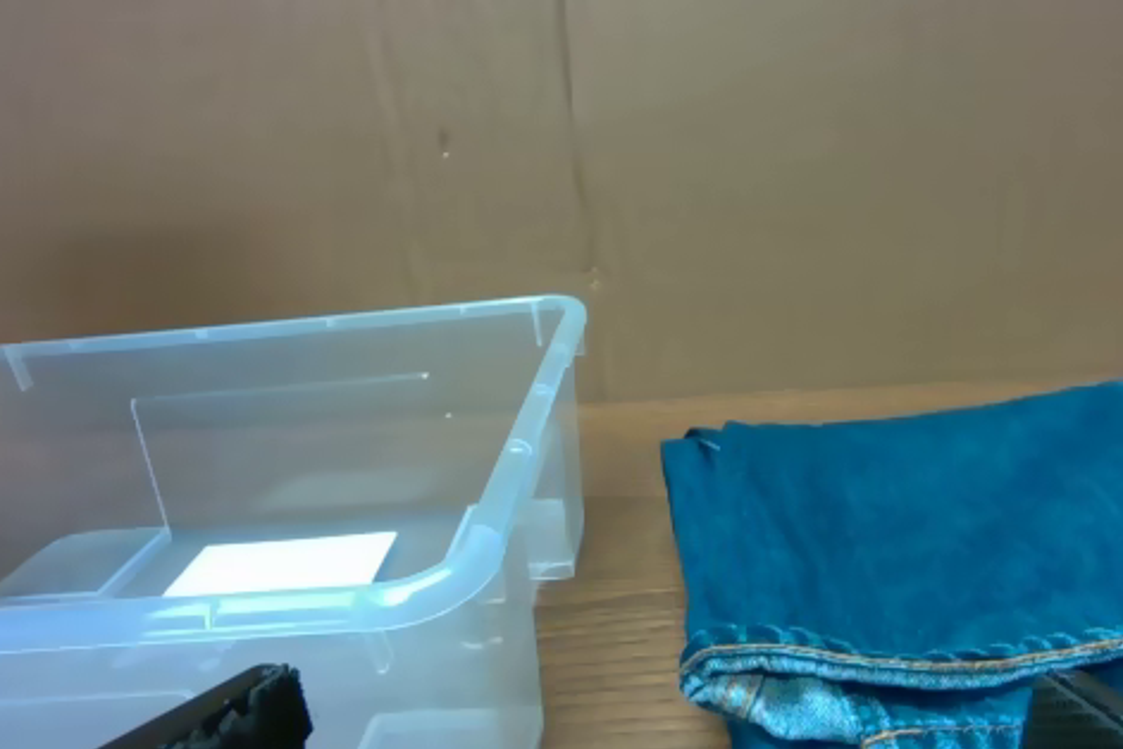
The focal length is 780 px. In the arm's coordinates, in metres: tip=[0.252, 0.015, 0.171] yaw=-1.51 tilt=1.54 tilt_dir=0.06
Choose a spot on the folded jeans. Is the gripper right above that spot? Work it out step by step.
Folded jeans: pixel (1028, 573)
Spot straight below the gripper: below the image
Gap right in the image ≈ 0.130 m
Gap up in the image ≈ 0.175 m
Image right, in the arm's axes = (cos(yaw), sin(yaw)) = (cos(-1.51), sin(-1.51)) = (0.061, -0.998)
Image up, in the arm's axes = (-sin(yaw), cos(yaw)) = (0.998, 0.061)
Move = gap right * image right + gap up * image up = 0.130 * (0.061, -0.998) + 0.175 * (0.998, 0.061) = (0.183, -0.119) m
Target = tip + move = (0.252, 0.015) + (0.183, -0.119) = (0.435, -0.104) m
Distance to move = sqrt(0.183^2 + (-0.119)^2) = 0.218 m
Lined up (within 0.02 m)? 0.218 >= 0.02, so no
